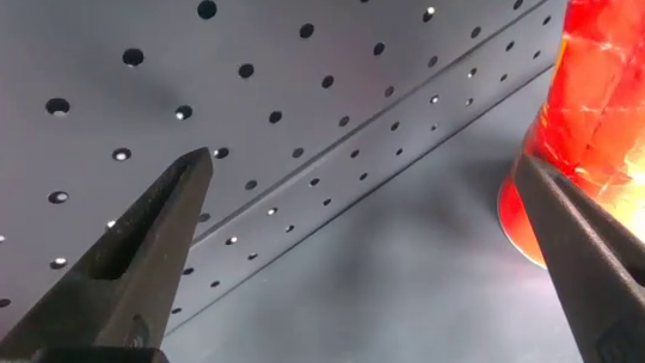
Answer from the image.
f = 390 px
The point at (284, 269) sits 21.5 centimetres from the camera.
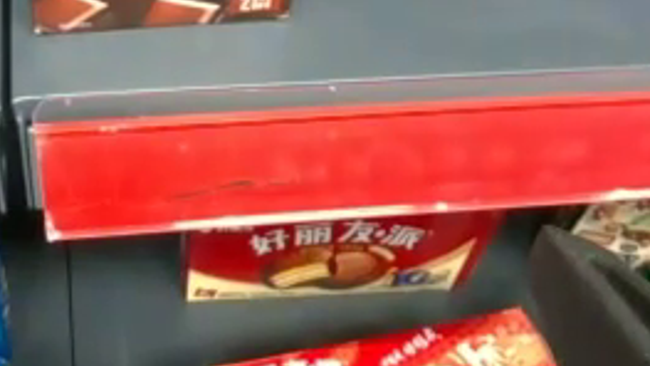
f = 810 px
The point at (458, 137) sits 32.1 centimetres from the camera.
